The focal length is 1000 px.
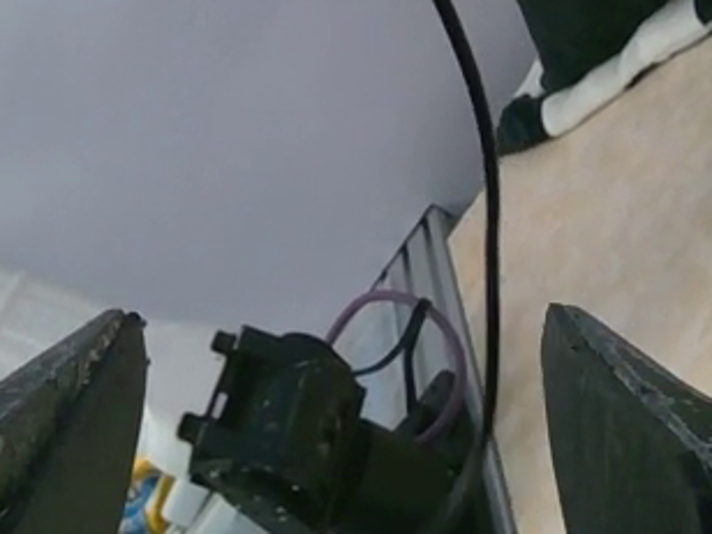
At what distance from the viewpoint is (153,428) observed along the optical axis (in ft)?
1.593

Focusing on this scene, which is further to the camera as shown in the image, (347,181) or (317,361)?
(347,181)

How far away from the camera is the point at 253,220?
0.812 m

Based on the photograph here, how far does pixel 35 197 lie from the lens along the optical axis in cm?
79.5

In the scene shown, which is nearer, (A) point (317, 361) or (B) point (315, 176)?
(A) point (317, 361)

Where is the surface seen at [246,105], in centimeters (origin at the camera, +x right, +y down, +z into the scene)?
(-8.4, -12.5, 76.3)

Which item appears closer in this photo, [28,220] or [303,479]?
[303,479]

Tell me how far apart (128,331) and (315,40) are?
63.2 centimetres

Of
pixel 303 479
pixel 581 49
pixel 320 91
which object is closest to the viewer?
pixel 303 479

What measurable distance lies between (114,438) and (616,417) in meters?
0.061

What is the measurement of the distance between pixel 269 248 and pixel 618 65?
346mm

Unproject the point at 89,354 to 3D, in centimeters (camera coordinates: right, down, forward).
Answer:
(-3.2, 1.0, 12.0)

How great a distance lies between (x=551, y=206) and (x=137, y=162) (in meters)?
0.337

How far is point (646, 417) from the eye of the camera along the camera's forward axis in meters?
0.100

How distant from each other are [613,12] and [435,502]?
0.288 metres

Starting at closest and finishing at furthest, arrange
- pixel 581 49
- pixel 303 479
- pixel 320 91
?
pixel 303 479, pixel 581 49, pixel 320 91

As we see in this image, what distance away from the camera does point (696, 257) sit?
0.458m

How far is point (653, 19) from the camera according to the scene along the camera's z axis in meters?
0.559

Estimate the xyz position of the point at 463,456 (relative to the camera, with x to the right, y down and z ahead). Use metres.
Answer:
(0.059, 0.102, 0.554)

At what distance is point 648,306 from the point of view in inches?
18.82

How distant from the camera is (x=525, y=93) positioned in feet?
2.272

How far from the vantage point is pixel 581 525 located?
0.126 metres

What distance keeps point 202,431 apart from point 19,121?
38.9 centimetres
